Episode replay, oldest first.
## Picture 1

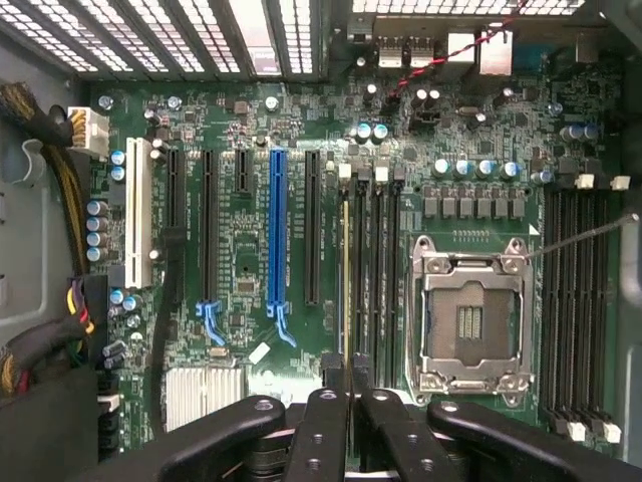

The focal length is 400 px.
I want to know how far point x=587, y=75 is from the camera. 23.9 cm
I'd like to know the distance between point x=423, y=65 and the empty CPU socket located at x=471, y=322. 15.3 cm
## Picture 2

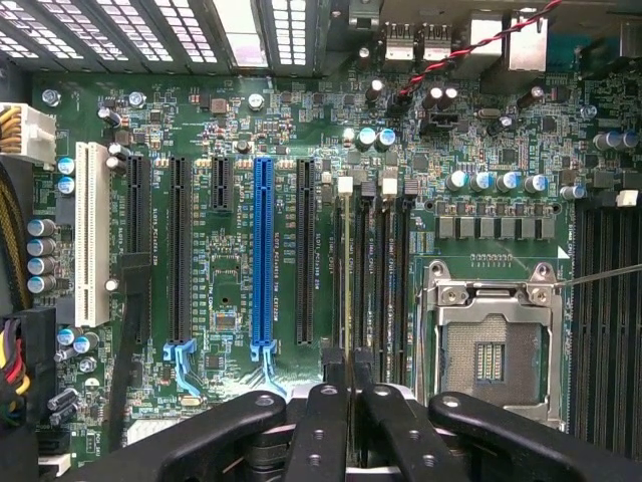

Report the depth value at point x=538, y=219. 20.0 cm
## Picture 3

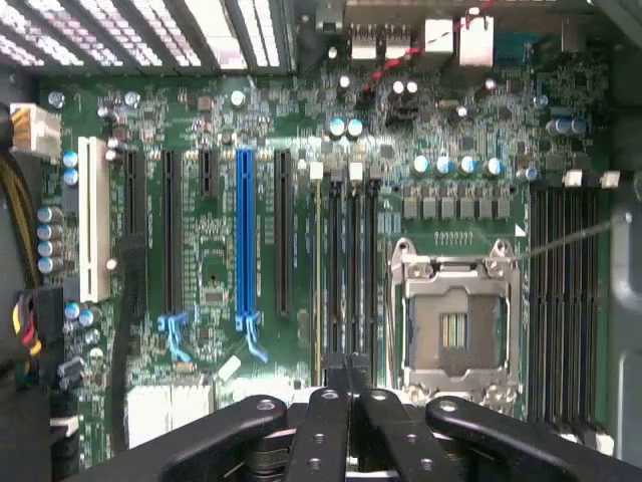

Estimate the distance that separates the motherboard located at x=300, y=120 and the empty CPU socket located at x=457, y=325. 14.6 cm
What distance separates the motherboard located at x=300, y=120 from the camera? 22.3 cm
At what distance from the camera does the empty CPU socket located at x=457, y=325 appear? 22.3 cm
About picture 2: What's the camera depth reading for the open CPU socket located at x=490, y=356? 20.3 cm
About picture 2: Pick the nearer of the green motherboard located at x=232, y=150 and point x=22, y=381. point x=22, y=381
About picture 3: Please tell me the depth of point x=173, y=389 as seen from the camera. 21.9 cm
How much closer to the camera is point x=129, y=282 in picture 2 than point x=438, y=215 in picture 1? 6.4 cm
